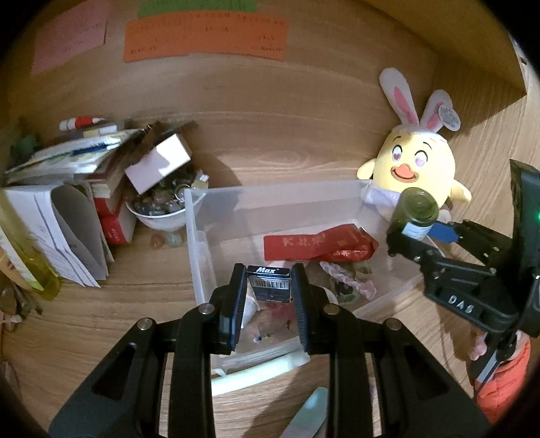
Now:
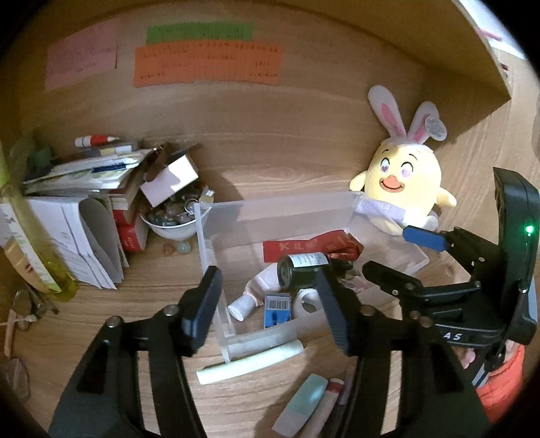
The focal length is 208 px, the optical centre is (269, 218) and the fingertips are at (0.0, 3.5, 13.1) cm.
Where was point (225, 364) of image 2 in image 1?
[221, 377]
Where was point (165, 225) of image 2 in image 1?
[152, 214]
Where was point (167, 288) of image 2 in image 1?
[156, 286]
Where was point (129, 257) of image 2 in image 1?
[115, 250]
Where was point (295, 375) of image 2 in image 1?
[299, 387]
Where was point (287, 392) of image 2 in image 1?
[291, 406]
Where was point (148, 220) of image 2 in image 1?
[134, 209]
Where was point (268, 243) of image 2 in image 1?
[269, 238]
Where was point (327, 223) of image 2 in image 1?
[334, 214]
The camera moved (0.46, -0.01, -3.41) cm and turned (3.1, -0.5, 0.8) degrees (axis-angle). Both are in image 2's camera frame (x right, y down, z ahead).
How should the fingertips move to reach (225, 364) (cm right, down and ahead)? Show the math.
Same point in image 1: (221, 377)
Lens distortion: too large to triangulate
Depth by eye ≈ 15.4 cm
Right of the camera ≈ -4.1 cm
Down from the camera ≈ 13.6 cm
Offset = (right, down, depth) - fingertips = (-4.1, 13.6, 15.4) - (0.0, 3.5, 13.1) = (-4.1, 10.1, 2.3) cm
Would the fingertips close on that exact spot? no
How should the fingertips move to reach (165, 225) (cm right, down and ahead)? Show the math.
Same point in image 1: (152, 214)
Lens distortion: too large to triangulate
Depth by eye ≈ 23.4 cm
Right of the camera ≈ -12.9 cm
Down from the camera ≈ 0.9 cm
Offset = (right, down, depth) - fingertips = (-12.9, 0.9, 23.4) - (0.0, 3.5, 13.1) = (-12.9, -2.6, 10.3) cm
Would the fingertips close on that exact spot? no
